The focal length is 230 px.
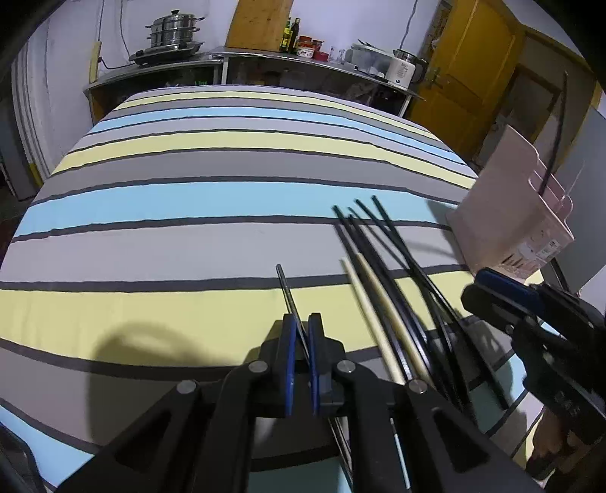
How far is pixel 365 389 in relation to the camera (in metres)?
0.065

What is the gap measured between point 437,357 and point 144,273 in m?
0.198

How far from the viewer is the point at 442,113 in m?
1.133

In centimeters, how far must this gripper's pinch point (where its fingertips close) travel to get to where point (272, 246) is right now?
5.3

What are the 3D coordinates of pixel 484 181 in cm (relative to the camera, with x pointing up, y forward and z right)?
(7.9, 17.3, 18.8)

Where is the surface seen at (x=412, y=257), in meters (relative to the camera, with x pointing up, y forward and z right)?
(0.002, 0.173, 0.091)

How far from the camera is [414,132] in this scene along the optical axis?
1.418 feet

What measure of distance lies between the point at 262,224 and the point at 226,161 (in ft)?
0.285

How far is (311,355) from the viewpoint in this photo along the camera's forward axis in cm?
8.7

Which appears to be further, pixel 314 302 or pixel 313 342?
pixel 314 302

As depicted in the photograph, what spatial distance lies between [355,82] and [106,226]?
1.536 m

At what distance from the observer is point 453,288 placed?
6.65 inches

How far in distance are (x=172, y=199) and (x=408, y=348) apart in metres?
0.200

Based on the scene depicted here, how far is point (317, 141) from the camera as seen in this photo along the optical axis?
10.21 inches

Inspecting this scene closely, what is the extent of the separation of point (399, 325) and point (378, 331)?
0.056 ft

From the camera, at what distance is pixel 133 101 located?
11.05 inches

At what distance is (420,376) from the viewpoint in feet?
0.394

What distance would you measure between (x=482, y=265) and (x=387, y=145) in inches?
9.17

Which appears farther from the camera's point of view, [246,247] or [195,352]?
[246,247]

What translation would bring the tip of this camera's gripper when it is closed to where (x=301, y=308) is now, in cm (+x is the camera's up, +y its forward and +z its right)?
(0.7, 0.3, 0.1)

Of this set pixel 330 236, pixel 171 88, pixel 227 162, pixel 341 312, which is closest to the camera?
pixel 341 312

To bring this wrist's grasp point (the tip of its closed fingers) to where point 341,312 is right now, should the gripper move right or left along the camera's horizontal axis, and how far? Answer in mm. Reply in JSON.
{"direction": "right", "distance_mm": 26}

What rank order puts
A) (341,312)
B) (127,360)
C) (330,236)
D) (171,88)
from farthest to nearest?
(171,88) > (330,236) > (341,312) > (127,360)

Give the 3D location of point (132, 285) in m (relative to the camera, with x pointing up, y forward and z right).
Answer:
(-0.016, 0.115, -0.101)

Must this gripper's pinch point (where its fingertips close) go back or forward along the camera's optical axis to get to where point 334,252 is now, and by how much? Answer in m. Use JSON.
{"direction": "forward", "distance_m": 0.031}

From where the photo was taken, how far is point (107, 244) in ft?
0.406

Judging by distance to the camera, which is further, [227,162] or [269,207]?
[227,162]
